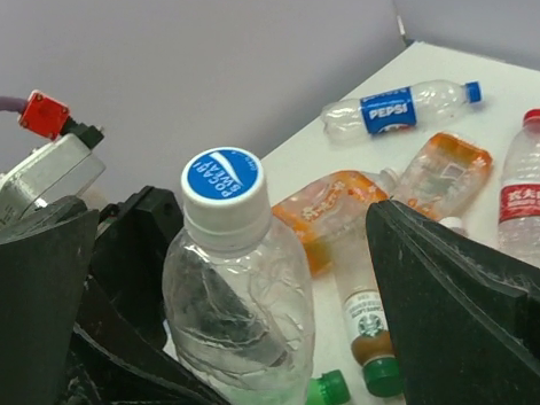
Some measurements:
Q: Would the claim 'the blue cap seen at (474, 95) sits to the left of the bottle seen at (234, 269) from the camera's view' be a mistake?
A: yes
Q: Suppose you trimmed away the left half of the picture. Would most of the blue cap seen at (474, 95) remain?
A: yes
Q: If y increases upward from the bottom of the image, is the y of the blue cap seen at (474, 95) minus the y of the bottle seen at (234, 269) negative or positive?
A: positive
